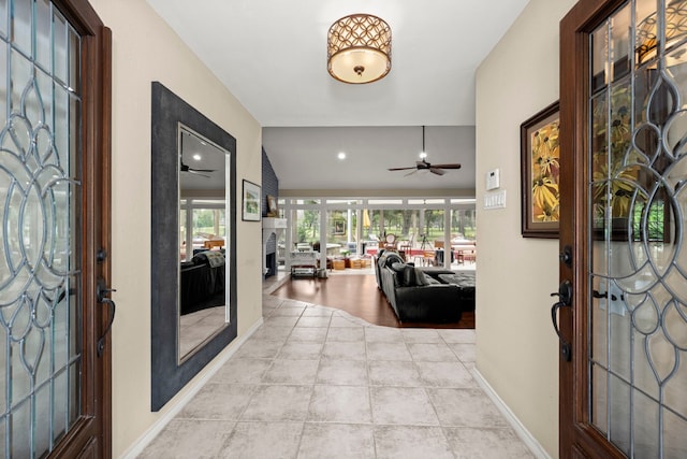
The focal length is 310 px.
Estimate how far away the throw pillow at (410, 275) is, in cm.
429.7
